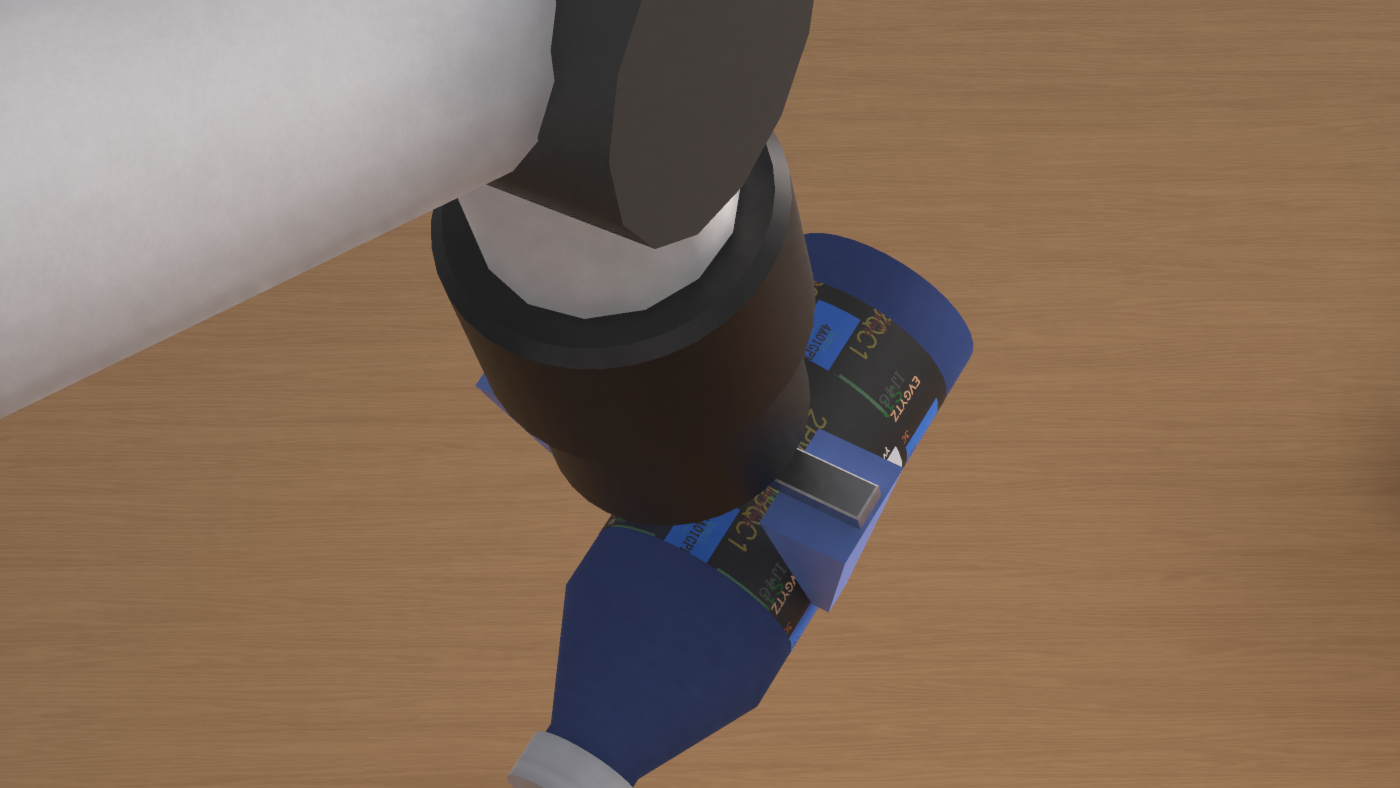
the spot at pixel 566,459 / the bottle at pixel 721,582 distance: 74 mm
the bottle at pixel 721,582 camera distance: 618 mm
viewer distance to the spot at pixel 203,329: 2439 mm
the spot at pixel 566,459 z-depth: 561 mm
3D dist the spot at pixel 598,562 to the spot at pixel 203,329: 1870 mm
distance the spot at pixel 260,154 to the spot at pixel 964,577: 1880 mm
